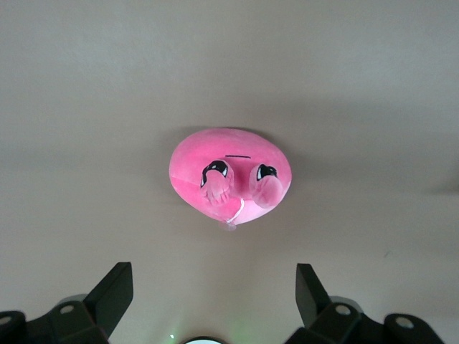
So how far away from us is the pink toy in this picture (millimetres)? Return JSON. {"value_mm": 345}
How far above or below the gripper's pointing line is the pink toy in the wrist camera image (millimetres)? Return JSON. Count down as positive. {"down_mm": -48}
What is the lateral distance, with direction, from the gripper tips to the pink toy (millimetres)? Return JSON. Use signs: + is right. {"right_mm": 9}
